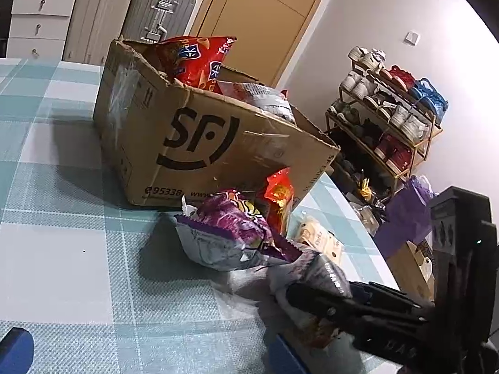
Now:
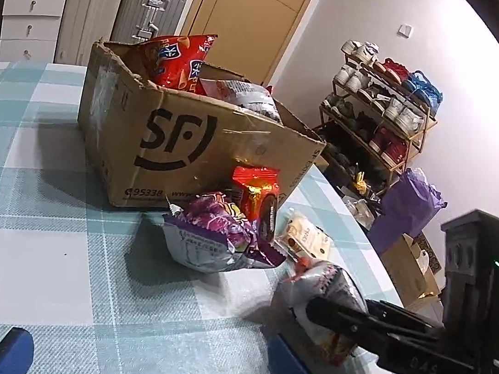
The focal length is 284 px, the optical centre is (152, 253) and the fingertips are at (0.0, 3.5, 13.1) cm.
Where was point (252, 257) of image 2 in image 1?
[267, 253]
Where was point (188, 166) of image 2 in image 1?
[208, 167]
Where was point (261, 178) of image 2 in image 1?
[278, 181]
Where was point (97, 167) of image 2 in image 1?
[114, 165]
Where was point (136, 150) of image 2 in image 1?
[159, 148]
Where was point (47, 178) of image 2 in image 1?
[64, 174]
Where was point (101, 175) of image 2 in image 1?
[118, 173]
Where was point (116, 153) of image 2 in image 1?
[137, 151]
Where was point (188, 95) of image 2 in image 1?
[212, 95]
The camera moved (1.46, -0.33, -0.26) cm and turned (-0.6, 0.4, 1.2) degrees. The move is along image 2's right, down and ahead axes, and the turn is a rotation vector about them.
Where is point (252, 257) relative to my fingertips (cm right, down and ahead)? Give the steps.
In image 1: (267, 253)
Lens distortion: too large to triangulate
Depth ≈ 21.1 cm
Right of the camera ≈ 7.8 cm
Down from the camera ≈ 0.3 cm
Offset = (right, down, depth) − fingertips = (7.8, 0.3, 21.1) − (0.0, 3.5, 13.1) = (7.8, -3.2, 8.0) cm
Between the fingers? no
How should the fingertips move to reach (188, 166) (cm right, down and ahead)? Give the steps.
In image 1: (208, 167)
Lens distortion: too large to triangulate
Depth ≈ 23.9 cm
Right of the camera ≈ 3.1 cm
Down from the camera ≈ -7.6 cm
Offset = (right, down, depth) − fingertips = (3.1, -7.6, 23.9) − (0.0, 3.5, 13.1) = (3.1, -11.1, 10.8) cm
Between the fingers? no
